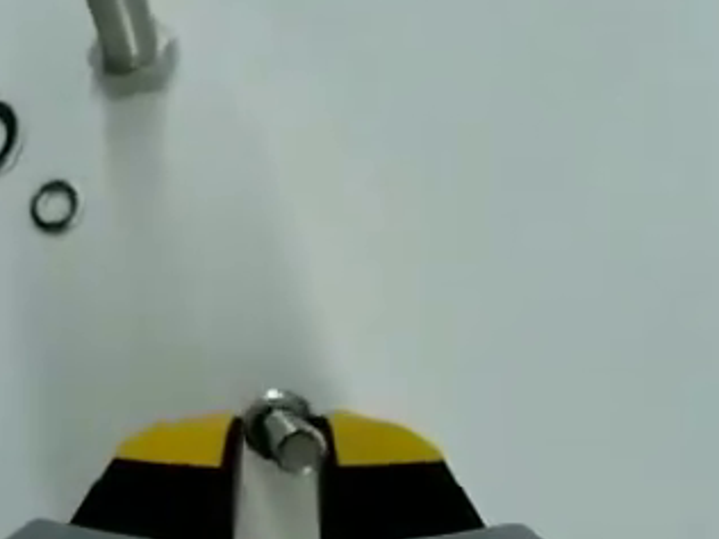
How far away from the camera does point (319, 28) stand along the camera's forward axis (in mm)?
175

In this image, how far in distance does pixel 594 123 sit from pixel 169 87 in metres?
0.183

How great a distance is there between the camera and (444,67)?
0.183 metres

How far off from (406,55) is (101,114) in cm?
12.0

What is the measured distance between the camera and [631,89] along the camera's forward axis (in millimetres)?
211

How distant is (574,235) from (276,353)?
0.121m

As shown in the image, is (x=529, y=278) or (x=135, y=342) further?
(x=529, y=278)

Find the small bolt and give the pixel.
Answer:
(290,437)

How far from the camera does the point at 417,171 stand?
0.551 ft

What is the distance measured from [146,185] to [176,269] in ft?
0.101

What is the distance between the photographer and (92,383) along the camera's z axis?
0.127 m

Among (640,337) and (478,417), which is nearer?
(478,417)

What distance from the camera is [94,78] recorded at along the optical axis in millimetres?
149

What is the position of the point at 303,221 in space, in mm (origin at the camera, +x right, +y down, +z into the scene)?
(-18, -15, 154)

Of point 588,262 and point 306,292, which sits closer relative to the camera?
point 306,292

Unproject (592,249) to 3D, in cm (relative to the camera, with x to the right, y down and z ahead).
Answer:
(9.4, -0.5, 17.8)

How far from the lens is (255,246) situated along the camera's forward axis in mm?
148

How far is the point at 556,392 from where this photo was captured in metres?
0.161
